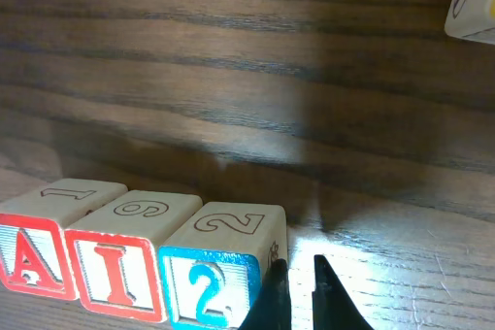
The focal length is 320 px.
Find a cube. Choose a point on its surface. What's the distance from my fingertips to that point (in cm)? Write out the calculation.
Where the fingertips would meet: at (291, 285), depth: about 9.5 cm
Cube: at (218, 253), depth: about 8.2 cm
Ahead = object depth - fingertip depth = 8.2 - 9.5 = -1.3 cm
Right of the fingertips: about -1.9 cm
Down from the fingertips: about -1.3 cm
Distance = sqrt(ahead^2 + right^2 + down^2) = sqrt((-1.3)^2 + (-1.9)^2 + (-1.3)^2) = 2.6 cm
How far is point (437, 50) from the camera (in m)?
0.085
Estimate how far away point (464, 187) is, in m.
0.094
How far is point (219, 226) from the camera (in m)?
0.094
